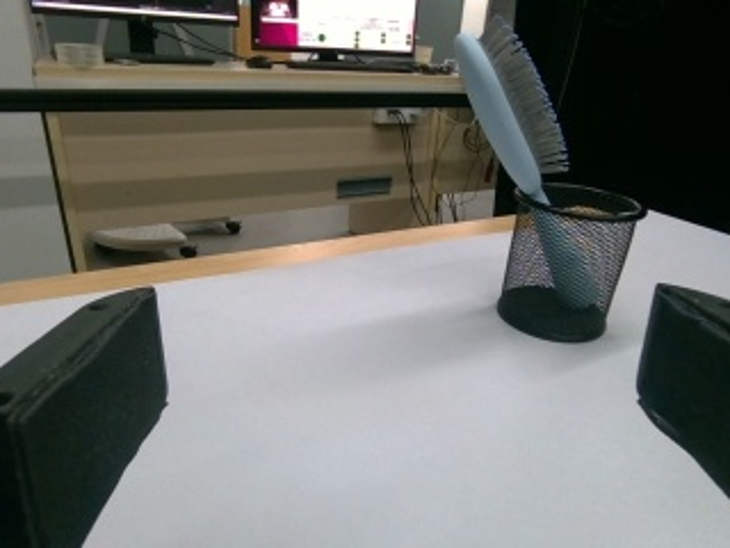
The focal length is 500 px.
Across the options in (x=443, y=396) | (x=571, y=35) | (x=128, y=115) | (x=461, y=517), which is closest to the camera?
(x=461, y=517)

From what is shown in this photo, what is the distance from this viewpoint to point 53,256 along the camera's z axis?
1272mm

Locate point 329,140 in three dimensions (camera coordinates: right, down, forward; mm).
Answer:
(-113, -420, 1556)

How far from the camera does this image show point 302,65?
5.528 ft

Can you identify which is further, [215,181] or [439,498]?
[215,181]

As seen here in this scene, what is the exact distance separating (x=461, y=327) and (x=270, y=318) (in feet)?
0.477

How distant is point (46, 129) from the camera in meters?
1.171

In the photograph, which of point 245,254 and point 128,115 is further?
point 128,115

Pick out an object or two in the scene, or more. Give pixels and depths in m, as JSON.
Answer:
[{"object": "cup", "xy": [569, 261], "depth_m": 0.343}]

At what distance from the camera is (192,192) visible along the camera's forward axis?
1433 mm

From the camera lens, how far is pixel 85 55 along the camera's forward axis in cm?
115.8

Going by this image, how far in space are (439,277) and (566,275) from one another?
5.34 inches

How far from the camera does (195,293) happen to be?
400 mm

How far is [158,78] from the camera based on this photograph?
1.238 m

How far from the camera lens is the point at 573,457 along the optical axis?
261 millimetres

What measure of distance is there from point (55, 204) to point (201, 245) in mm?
864

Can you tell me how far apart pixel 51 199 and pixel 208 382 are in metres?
1.182

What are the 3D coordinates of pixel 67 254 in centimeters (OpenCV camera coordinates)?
(-79.4, -5.2, 128.6)
